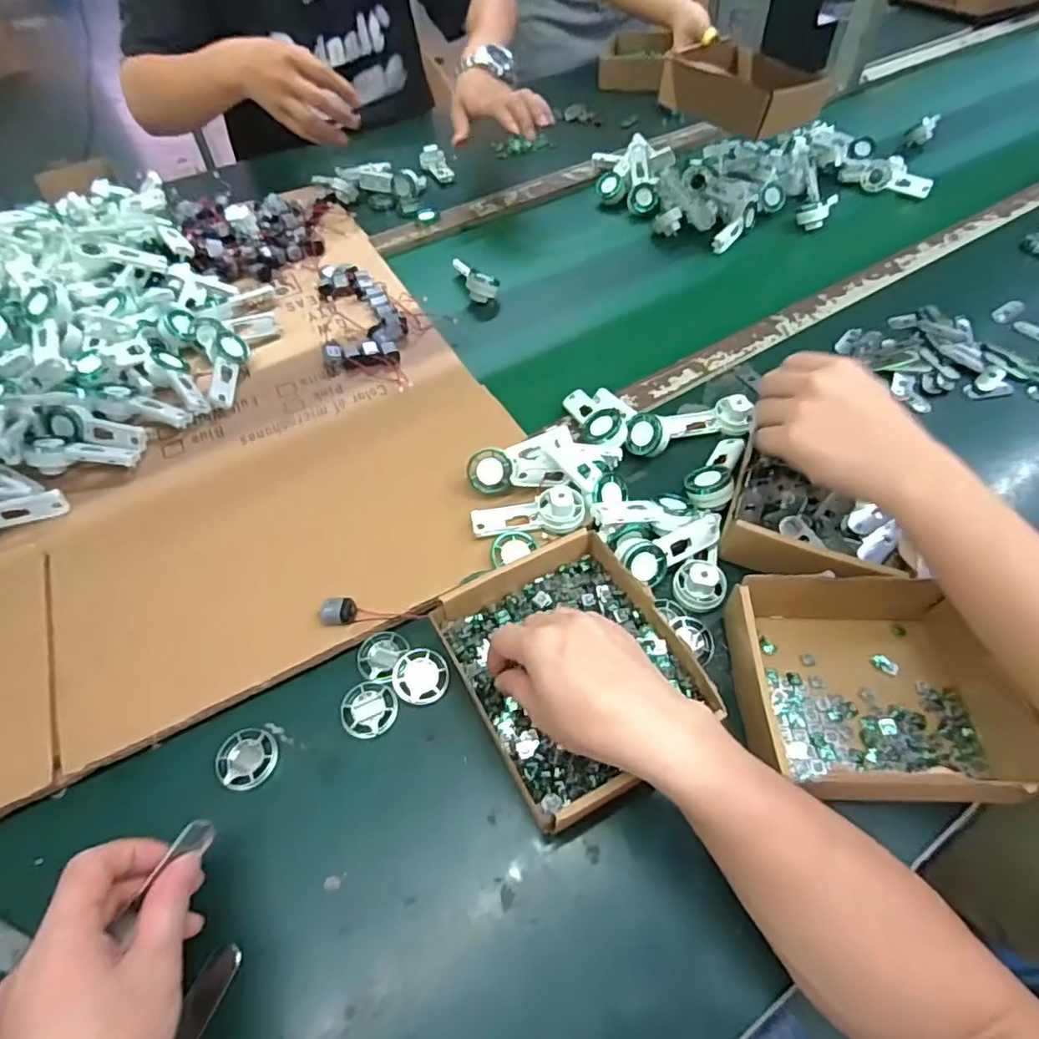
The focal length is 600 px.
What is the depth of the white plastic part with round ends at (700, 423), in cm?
57.2
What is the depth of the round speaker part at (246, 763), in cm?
41.3
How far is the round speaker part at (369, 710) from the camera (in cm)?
43.2
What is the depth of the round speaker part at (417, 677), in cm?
44.1
